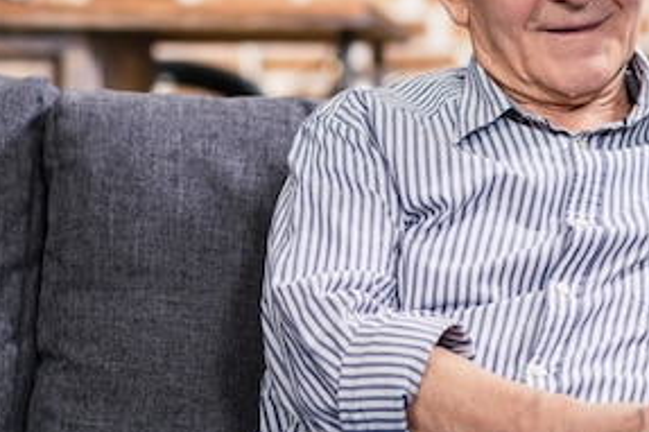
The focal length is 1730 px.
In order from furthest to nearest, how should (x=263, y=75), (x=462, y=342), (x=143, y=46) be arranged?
1. (x=263, y=75)
2. (x=143, y=46)
3. (x=462, y=342)

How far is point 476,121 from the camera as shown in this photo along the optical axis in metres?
1.84

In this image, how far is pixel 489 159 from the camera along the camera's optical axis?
182cm

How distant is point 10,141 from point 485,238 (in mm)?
590

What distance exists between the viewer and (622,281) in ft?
5.74

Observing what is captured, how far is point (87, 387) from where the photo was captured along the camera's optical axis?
1931 millimetres

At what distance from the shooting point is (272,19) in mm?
4008

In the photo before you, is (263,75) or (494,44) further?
(263,75)

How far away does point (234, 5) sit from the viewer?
4.37m

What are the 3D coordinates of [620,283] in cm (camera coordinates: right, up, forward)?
(30, -7, 175)

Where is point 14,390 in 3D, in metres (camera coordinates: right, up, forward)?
(-0.34, -0.19, 1.96)

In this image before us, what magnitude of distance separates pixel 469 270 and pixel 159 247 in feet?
1.23

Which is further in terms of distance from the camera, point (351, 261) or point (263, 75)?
point (263, 75)

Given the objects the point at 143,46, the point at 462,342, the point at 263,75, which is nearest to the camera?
the point at 462,342

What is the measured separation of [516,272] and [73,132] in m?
0.56

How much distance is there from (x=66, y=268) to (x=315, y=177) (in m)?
0.34

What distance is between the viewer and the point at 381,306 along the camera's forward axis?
1.70 meters

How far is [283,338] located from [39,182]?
0.46 metres

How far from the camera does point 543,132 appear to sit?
1.85m

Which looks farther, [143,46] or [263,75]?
[263,75]

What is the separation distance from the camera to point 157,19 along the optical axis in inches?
154

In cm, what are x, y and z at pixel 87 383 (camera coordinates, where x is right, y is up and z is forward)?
(-26, -18, 193)

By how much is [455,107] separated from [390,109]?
2.8 inches
